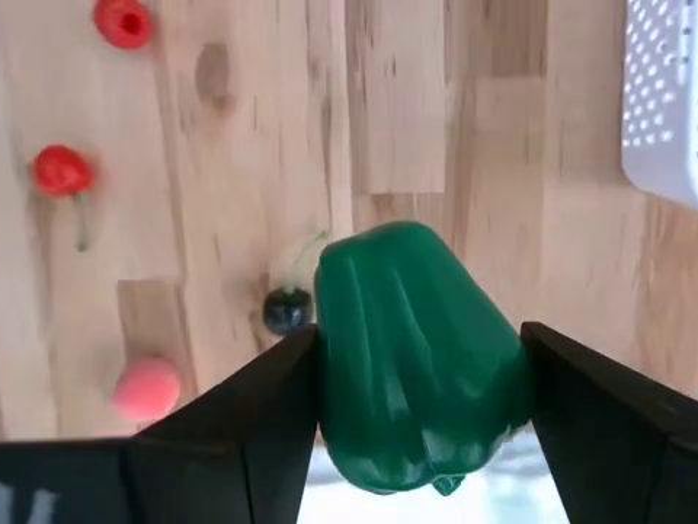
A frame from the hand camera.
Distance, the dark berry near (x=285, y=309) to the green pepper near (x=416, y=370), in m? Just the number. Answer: 0.141
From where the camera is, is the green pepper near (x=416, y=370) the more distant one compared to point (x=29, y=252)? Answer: no
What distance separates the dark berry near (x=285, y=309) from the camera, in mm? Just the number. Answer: 223
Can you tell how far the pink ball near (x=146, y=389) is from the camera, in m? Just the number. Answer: 0.248
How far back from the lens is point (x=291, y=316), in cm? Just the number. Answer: 22.4
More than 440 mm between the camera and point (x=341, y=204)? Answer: no
